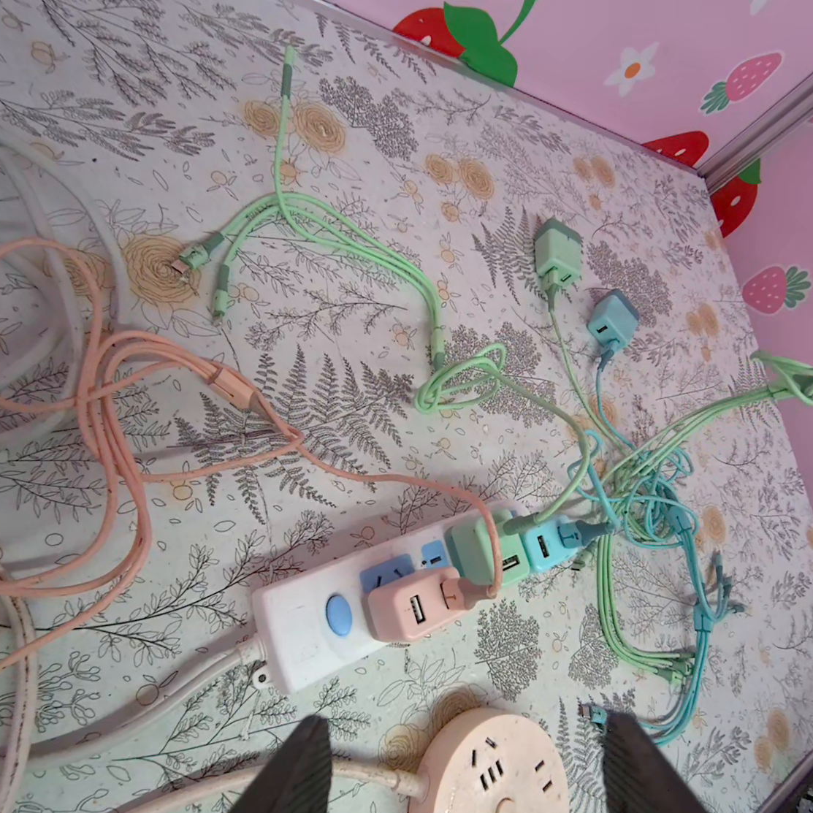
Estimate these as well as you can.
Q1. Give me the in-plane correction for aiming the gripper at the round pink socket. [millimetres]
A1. About 15 millimeters to the right and 207 millimeters down.

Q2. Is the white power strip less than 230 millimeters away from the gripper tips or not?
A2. Yes.

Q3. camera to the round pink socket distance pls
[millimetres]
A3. Close to 288 millimeters.

